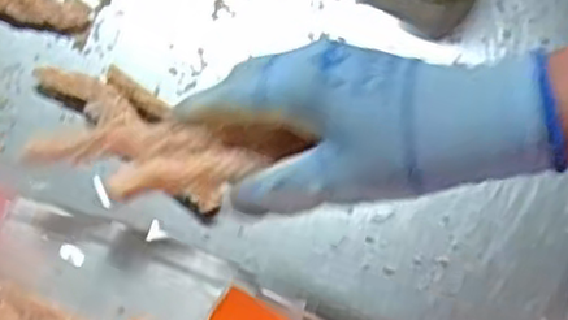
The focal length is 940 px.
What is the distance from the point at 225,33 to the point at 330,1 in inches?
3.07

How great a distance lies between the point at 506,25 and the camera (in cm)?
67.0

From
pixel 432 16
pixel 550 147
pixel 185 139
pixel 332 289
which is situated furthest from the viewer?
pixel 432 16

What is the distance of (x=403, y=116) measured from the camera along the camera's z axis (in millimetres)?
408

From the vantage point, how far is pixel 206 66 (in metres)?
0.639

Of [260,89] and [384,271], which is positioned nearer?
[260,89]

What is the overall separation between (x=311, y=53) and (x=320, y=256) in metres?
0.195

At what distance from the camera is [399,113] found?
0.408 m

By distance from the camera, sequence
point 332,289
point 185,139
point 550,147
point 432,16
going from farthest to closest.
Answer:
1. point 432,16
2. point 332,289
3. point 185,139
4. point 550,147

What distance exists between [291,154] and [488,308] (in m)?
0.223

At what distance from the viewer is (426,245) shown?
23.67 inches

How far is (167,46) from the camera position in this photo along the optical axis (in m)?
0.644

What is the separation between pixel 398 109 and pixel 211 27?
0.872 feet

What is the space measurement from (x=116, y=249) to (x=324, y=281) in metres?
0.158

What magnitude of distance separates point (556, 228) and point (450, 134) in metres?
0.241

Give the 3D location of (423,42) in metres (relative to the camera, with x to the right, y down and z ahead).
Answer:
(0.097, -0.082, 0.660)

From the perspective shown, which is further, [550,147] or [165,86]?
[165,86]

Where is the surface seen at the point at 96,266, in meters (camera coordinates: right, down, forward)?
(-0.094, 0.053, 0.471)

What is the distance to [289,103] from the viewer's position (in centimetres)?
42.4

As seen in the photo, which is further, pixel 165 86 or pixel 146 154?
pixel 165 86

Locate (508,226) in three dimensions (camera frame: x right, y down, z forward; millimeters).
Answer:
(142, 42, 612)

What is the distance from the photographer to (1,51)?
0.635 meters

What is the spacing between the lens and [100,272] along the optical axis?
470 mm
